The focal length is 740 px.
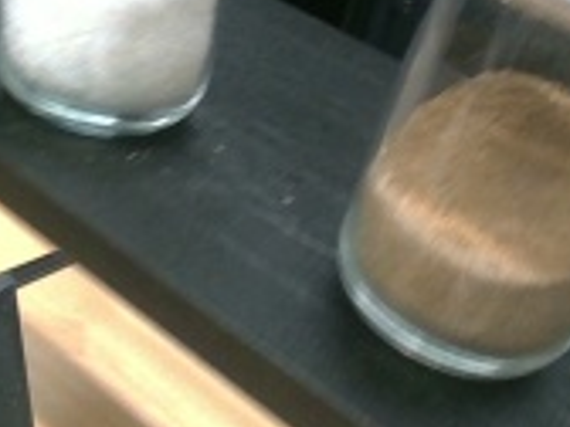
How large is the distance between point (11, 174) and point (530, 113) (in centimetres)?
11.4

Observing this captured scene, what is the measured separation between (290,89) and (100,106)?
0.266 feet

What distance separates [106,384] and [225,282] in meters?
0.26

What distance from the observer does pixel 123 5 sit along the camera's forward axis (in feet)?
0.59

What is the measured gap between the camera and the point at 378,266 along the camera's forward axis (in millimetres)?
149

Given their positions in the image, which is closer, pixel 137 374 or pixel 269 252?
pixel 269 252

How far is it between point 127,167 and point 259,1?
0.16 metres

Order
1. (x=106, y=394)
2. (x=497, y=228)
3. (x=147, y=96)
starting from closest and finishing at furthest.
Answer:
(x=497, y=228) < (x=147, y=96) < (x=106, y=394)

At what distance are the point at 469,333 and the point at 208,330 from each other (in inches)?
2.04

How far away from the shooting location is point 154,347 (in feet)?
1.37

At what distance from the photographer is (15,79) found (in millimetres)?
188

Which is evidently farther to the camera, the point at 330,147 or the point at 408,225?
the point at 330,147

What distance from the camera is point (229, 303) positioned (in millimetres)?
151

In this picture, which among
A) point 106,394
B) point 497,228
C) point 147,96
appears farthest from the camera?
point 106,394

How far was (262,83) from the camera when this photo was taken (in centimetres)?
25.1

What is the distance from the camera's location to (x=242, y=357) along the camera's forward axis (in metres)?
0.14

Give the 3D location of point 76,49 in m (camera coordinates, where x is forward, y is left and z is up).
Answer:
(0.180, 0.050, 0.039)

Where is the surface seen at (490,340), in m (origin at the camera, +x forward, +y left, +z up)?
(0.142, -0.040, -0.025)

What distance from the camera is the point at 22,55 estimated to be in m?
0.18

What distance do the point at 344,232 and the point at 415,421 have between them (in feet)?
0.15

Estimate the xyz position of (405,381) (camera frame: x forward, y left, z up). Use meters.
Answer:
(0.145, -0.024, -0.033)

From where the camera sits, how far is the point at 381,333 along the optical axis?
0.15 metres

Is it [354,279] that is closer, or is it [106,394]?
[354,279]
